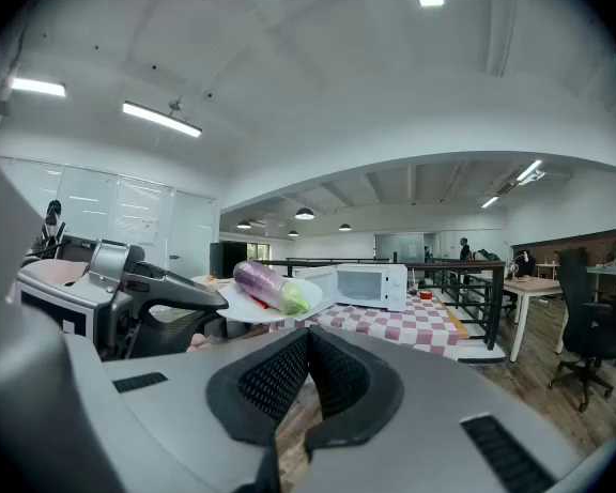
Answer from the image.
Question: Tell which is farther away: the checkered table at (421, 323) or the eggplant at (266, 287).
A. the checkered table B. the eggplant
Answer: A.

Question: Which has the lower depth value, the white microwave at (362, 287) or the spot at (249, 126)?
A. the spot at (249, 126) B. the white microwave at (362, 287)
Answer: B.

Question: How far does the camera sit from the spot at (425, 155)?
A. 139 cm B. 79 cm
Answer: A.

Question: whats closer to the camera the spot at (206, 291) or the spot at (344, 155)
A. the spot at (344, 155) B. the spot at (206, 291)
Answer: B.

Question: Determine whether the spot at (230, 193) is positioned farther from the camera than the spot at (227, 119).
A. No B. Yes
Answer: B.

